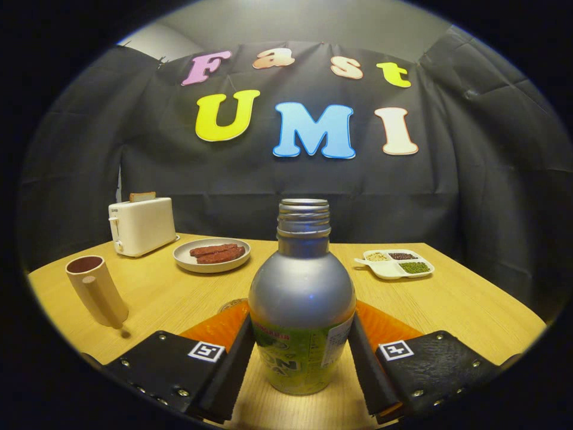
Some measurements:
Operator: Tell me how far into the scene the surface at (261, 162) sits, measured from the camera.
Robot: Somewhere near 27.1 inches.
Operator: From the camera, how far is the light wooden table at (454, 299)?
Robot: Roughly 7.7 inches.
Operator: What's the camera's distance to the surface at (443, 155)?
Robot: 23.0 inches, roughly.
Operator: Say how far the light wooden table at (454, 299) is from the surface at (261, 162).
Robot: Roughly 28.2 inches in a straight line.
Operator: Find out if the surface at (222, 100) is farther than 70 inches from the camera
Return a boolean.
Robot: False
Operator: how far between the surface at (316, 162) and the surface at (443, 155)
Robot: Straight line: 21.7 inches.
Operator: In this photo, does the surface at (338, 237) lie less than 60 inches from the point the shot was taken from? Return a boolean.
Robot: True
